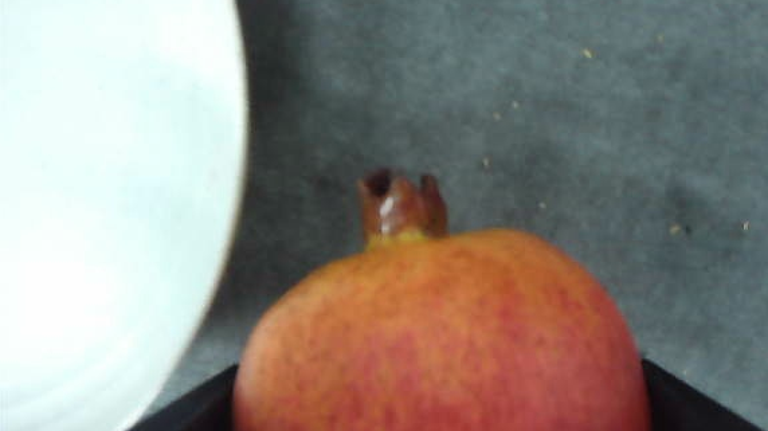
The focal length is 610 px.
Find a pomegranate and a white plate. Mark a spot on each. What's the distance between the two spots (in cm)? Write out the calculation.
Pomegranate: at (442, 390), depth ≈ 8.0 cm
White plate: at (106, 187), depth ≈ 14.2 cm
Difference across the image ≈ 8.4 cm
Depth difference = 14.2 - 8.0 = 6.2 cm
Straight-line distance = sqrt(difference across the image^2 + depth difference^2) = sqrt(8.4^2 + 6.2^2) = 10.4 cm
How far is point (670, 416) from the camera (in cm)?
10.6
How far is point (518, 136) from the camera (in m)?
0.140
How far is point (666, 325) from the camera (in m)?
0.146
